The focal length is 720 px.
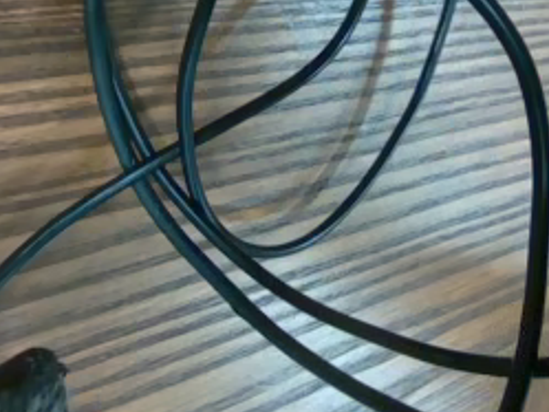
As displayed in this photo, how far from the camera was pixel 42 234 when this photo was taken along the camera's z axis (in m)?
0.172

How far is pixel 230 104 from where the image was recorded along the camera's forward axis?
0.190 m

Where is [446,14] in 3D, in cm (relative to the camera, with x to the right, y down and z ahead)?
(5.4, -6.1, 21.8)

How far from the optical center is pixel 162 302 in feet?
0.647

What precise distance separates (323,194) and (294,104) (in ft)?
0.101

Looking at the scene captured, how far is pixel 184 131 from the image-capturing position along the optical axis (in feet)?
0.585

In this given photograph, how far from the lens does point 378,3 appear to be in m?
0.205

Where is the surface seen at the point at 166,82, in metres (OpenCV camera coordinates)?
(-0.026, -0.031, 0.179)

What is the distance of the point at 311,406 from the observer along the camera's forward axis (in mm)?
239

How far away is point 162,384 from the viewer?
0.673ft

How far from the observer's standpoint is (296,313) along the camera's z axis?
22.4cm

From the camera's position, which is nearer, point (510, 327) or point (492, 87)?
point (492, 87)

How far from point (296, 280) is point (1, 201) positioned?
0.089m

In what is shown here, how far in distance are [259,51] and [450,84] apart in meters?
0.075

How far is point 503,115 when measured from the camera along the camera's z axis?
249 mm

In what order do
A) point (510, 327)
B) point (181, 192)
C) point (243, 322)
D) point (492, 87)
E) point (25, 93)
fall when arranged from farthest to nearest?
point (510, 327) > point (492, 87) > point (243, 322) > point (181, 192) > point (25, 93)

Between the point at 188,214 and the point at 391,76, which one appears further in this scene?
the point at 391,76

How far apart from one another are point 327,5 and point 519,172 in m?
0.112

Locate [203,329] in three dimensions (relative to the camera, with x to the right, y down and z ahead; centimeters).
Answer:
(-1.9, 3.4, 20.7)

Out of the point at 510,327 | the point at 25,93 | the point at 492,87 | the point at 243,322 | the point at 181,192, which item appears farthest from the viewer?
the point at 510,327

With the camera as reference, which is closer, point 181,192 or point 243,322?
point 181,192

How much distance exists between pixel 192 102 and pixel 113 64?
2.1cm

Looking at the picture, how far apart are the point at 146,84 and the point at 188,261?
0.156 ft
